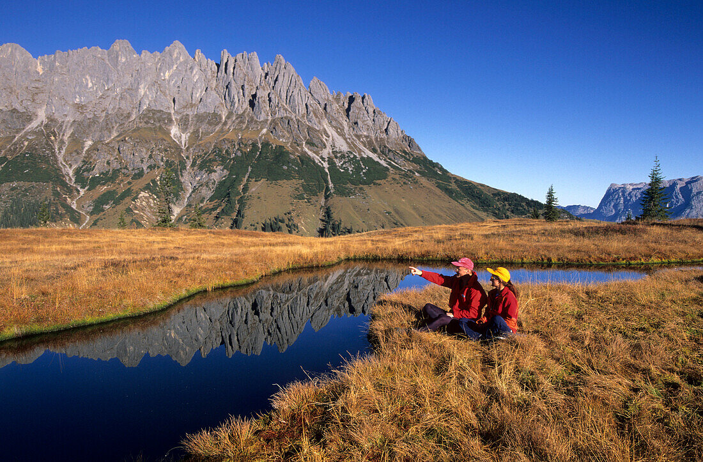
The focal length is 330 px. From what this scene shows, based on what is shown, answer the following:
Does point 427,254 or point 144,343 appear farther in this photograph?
point 427,254

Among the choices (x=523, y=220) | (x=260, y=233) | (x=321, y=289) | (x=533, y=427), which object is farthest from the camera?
(x=523, y=220)

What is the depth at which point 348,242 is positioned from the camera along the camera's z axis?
147ft

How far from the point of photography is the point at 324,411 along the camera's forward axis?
636cm

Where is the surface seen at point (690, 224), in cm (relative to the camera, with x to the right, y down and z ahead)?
(3931, -74, 3806)

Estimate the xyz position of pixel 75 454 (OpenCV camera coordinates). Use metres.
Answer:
(-5.81, 4.69, 6.90)

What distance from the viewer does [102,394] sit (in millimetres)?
9328

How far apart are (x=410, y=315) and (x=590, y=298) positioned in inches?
295

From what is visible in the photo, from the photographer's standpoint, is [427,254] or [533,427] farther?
[427,254]

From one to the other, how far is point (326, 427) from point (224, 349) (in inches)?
334

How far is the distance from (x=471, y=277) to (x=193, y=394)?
8.62 m

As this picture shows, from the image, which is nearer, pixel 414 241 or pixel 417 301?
pixel 417 301

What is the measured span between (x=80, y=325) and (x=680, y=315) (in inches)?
882

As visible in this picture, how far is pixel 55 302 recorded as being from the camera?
47.2 feet

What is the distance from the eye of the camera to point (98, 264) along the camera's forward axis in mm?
21219

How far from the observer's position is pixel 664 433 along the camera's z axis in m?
4.75

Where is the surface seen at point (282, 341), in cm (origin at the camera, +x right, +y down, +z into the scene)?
(-288, 464, 1377)

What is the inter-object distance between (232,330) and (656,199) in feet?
322

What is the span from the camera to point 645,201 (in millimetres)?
78500

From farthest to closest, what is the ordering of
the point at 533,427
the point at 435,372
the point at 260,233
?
1. the point at 260,233
2. the point at 435,372
3. the point at 533,427

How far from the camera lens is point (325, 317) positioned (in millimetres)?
17078

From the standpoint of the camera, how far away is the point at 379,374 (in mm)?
7582

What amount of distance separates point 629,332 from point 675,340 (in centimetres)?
93
